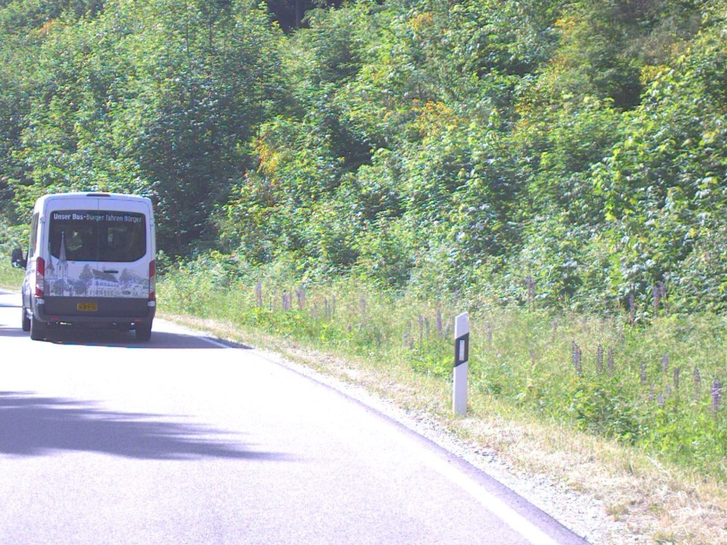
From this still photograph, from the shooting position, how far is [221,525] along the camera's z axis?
11160mm

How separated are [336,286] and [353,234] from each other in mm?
1910

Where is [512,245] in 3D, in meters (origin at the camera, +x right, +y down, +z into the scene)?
(2.68, -0.49, 35.68)

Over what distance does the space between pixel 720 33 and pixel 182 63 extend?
26.0 meters

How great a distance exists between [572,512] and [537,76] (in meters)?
31.5

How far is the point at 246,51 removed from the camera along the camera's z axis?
60639 millimetres

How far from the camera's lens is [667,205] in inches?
1085

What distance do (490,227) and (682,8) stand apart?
6.19 m

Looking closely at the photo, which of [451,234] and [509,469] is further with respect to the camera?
[451,234]

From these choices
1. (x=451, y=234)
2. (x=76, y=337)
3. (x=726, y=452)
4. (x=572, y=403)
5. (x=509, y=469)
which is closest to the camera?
(x=509, y=469)

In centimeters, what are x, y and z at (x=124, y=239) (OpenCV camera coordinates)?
(-380, -52, 3115)

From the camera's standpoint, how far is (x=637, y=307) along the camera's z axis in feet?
84.4

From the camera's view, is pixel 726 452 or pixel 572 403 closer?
pixel 726 452

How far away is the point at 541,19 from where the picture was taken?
1725 inches

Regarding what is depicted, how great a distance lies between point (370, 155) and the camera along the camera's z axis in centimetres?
5169

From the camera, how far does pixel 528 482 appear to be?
13.5 meters

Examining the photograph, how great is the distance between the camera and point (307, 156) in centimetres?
5587

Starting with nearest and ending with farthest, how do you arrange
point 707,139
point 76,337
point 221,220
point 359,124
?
point 707,139
point 76,337
point 359,124
point 221,220

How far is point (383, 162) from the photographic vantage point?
51.6m

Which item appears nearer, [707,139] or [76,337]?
[707,139]

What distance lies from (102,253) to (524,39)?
15.9 meters

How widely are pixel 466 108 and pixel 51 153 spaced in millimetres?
32966

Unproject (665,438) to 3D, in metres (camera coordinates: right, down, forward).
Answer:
(2.52, 1.37, 16.50)
